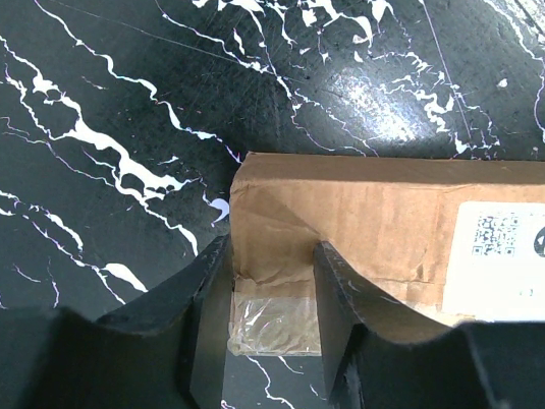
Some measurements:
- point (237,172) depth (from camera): 0.148 meters
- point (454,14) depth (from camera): 0.188 meters
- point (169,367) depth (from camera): 0.061 meters
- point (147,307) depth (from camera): 0.082 meters
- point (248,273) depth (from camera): 0.150 meters
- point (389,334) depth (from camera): 0.065 meters
